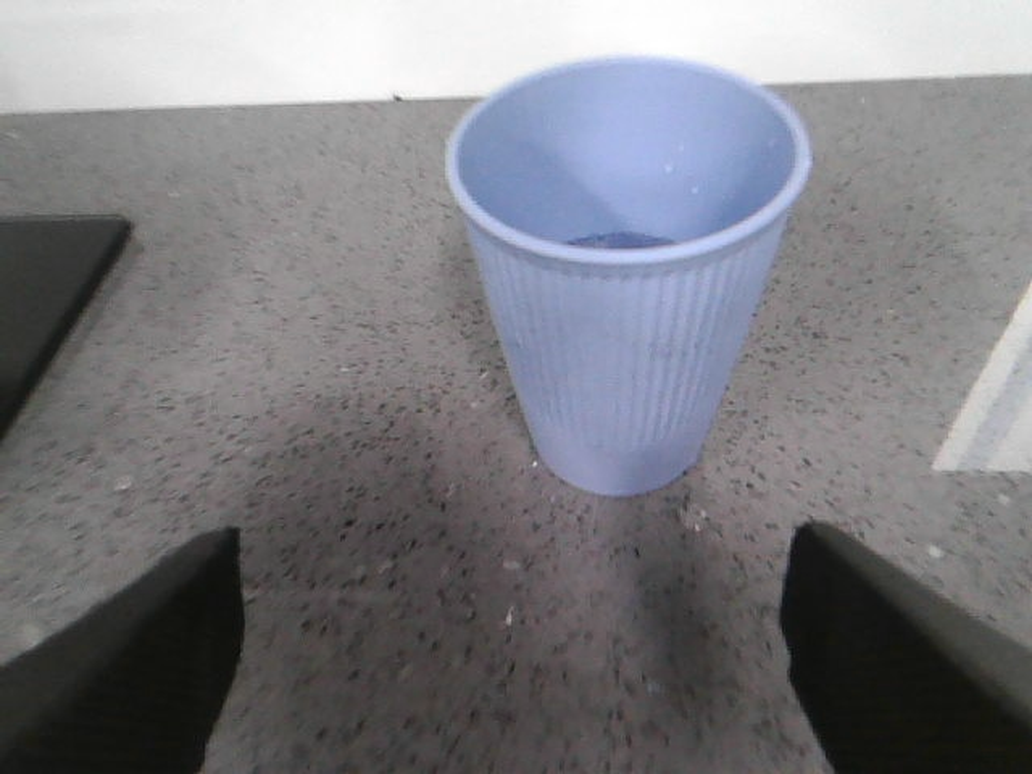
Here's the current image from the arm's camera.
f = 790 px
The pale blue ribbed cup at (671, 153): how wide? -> Around 7 centimeters
